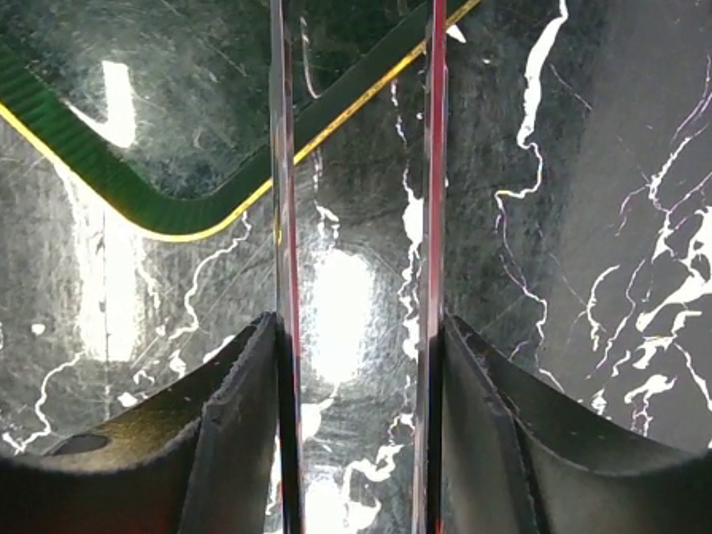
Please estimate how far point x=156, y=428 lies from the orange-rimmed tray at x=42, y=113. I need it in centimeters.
approx. 17.8 centimeters
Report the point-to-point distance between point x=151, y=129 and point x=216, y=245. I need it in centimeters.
approx. 5.2 centimeters
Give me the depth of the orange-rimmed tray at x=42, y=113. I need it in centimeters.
approx. 21.9 centimeters
